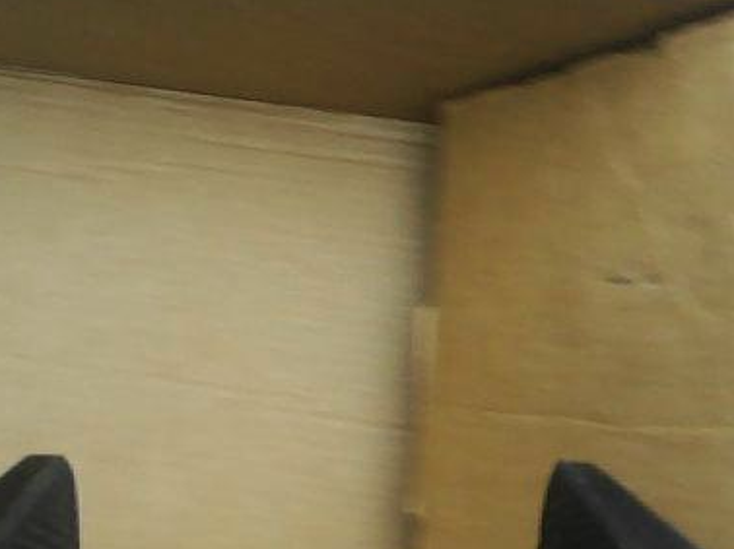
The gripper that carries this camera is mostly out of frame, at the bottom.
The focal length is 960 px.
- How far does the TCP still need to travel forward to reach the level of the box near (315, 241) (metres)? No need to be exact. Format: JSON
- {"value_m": 0.19}
